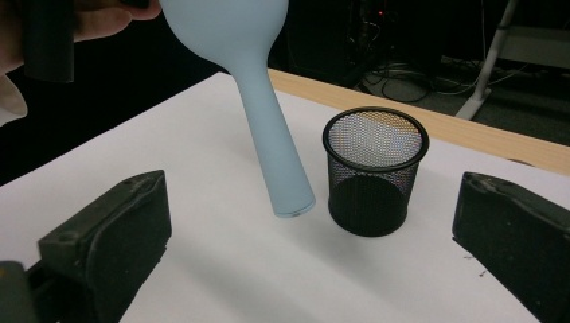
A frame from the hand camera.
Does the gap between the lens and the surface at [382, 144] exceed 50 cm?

No

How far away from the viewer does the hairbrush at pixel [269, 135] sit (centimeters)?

About 19.0 cm

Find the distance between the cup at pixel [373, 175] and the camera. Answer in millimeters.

About 234 mm

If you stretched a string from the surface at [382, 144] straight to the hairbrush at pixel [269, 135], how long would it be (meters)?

About 0.158 m

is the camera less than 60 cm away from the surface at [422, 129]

Yes

